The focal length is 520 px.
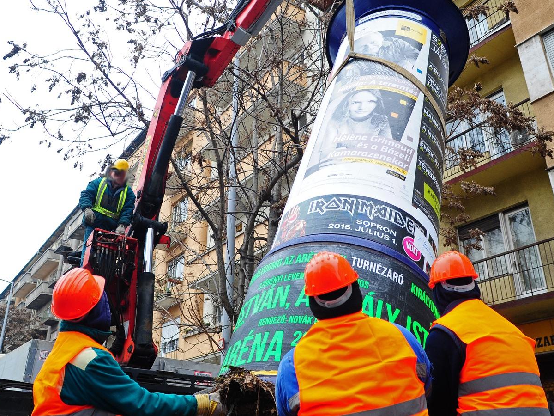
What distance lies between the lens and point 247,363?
3.08 meters

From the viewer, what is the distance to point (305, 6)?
12006 millimetres

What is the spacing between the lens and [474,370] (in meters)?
2.39

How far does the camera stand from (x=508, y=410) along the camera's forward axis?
2252 millimetres

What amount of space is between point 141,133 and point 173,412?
7931 millimetres

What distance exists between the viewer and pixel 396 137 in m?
3.91

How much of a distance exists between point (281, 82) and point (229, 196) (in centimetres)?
247

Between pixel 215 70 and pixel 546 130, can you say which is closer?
pixel 215 70

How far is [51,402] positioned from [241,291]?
21.4 feet

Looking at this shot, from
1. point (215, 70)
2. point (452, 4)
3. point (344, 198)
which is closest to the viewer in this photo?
point (344, 198)

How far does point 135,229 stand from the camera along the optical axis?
5.83 metres

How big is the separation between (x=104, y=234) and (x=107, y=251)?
185 mm

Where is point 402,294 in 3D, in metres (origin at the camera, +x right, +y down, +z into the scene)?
(0.78, 0.53, 3.21)

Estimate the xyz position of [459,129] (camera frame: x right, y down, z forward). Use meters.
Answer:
(5.03, -2.17, 14.37)

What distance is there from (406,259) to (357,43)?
2334 mm

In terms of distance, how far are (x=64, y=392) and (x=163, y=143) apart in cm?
432

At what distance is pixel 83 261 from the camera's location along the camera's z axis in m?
5.14

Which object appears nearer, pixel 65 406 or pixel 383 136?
pixel 65 406

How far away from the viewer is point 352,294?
219 centimetres

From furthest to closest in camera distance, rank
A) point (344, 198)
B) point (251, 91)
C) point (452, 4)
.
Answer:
point (251, 91) > point (452, 4) > point (344, 198)

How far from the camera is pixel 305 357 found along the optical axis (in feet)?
6.92

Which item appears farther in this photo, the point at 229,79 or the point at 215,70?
the point at 229,79

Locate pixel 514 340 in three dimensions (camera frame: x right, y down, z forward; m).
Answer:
(1.10, 0.62, 2.42)
